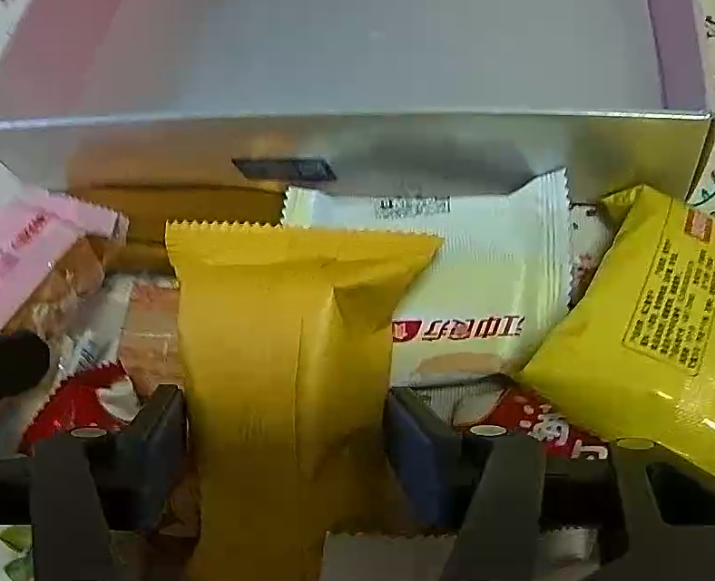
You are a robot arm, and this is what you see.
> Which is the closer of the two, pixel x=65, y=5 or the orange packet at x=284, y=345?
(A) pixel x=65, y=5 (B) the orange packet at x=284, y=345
B
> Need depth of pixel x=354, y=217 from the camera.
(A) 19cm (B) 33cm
A
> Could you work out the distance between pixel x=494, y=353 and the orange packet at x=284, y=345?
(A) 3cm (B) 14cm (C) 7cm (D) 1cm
C
